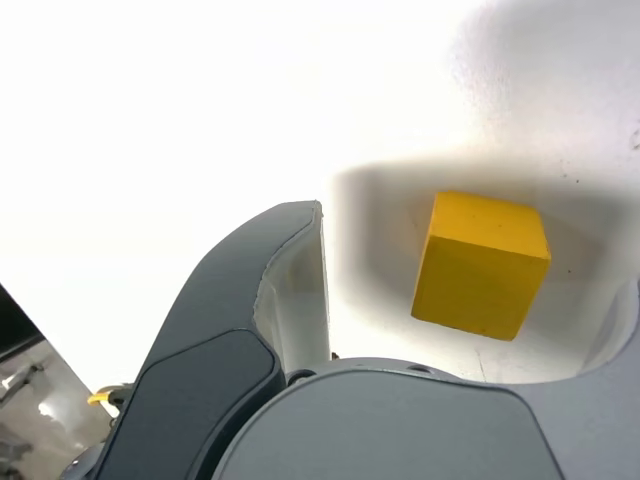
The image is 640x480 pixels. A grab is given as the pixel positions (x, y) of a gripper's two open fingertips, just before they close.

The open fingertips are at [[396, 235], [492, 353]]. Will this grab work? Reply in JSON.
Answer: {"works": false, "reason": "slips"}

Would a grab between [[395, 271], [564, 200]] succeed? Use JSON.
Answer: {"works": true}

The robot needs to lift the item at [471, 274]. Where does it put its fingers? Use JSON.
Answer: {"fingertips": [[400, 232], [552, 262]]}

